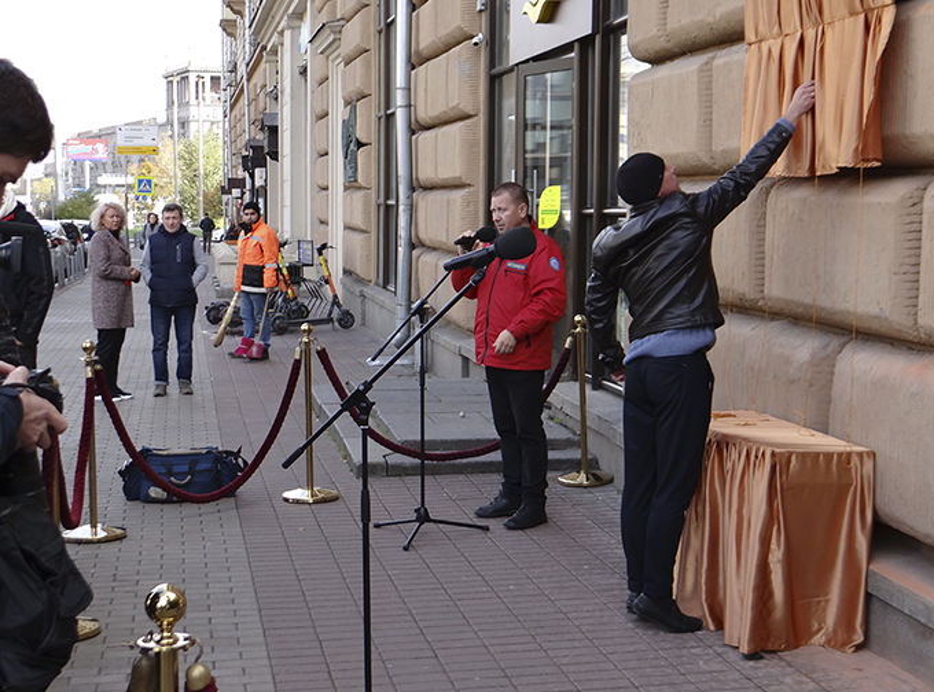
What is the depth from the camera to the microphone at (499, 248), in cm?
429.7
